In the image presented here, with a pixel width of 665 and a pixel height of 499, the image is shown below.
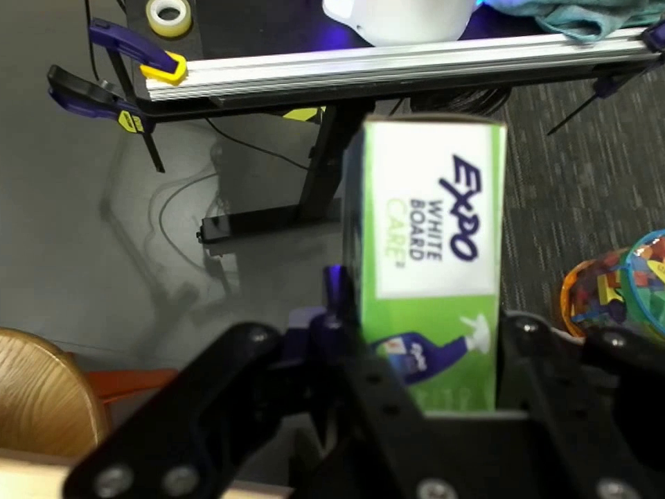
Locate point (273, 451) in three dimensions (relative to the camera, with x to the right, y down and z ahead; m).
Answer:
(-0.151, 0.518, 1.296)

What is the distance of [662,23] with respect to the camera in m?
0.557

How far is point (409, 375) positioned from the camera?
13.2 centimetres

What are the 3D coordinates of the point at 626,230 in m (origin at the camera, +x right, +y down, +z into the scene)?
(0.956, -0.062, 1.698)

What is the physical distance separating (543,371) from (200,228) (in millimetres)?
1368

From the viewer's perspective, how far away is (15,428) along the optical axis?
2.135ft

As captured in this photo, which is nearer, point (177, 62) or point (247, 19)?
point (177, 62)

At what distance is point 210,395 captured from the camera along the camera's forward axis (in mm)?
97

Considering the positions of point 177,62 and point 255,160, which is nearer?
point 177,62

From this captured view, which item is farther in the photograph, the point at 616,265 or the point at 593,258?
the point at 593,258

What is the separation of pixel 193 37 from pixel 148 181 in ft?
3.376

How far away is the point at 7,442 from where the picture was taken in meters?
0.645

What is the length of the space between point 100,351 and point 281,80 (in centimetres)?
110.8

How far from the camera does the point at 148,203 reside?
146.1 cm

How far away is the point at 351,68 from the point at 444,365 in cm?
42.9

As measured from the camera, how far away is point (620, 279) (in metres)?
1.318

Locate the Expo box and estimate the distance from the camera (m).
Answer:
[437,215], 0.130 m

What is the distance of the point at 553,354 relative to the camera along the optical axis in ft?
0.379
